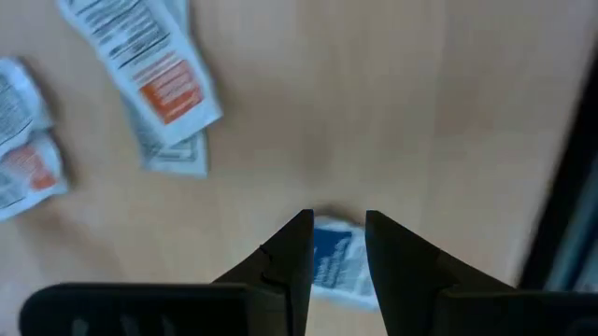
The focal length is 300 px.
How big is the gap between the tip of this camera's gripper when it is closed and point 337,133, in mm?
66

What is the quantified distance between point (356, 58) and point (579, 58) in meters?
0.103

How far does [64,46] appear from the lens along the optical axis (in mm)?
147

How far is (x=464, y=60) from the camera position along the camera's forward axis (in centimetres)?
14.2

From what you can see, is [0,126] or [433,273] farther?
[0,126]

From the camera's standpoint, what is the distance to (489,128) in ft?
0.515

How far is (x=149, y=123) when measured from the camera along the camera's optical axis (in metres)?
0.162

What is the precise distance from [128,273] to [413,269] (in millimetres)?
221

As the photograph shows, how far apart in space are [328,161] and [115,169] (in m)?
0.125

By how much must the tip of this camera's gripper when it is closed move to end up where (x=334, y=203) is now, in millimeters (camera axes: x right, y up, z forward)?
(9, -1, 73)

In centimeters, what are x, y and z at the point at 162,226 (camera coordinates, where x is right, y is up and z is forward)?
(-9.1, -3.6, 19.6)

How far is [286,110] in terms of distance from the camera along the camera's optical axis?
0.518ft

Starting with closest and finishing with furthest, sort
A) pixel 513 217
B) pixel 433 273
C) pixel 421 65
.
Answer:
pixel 433 273 → pixel 421 65 → pixel 513 217

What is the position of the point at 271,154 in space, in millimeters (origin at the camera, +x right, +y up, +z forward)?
(-17, 9, 170)

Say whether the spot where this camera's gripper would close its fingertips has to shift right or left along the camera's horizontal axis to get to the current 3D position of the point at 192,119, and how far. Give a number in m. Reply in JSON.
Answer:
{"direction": "left", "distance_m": 0.068}

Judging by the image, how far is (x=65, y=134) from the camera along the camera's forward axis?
0.169 m

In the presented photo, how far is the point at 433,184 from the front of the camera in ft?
0.570

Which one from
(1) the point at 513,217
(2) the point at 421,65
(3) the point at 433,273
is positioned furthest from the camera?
(1) the point at 513,217

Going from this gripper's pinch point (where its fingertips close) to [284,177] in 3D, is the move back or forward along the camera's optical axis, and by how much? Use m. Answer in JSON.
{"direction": "forward", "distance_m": 0.066}

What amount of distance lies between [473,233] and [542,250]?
0.048 meters

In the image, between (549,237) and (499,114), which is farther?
(549,237)

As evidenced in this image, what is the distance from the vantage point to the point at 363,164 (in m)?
0.170

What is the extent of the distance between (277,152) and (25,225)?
0.179 metres

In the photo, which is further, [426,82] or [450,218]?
[450,218]

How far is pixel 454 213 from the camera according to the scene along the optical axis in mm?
182

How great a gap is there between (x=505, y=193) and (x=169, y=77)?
196 millimetres

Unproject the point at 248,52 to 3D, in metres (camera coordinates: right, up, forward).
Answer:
(-0.026, 0.057, 0.145)
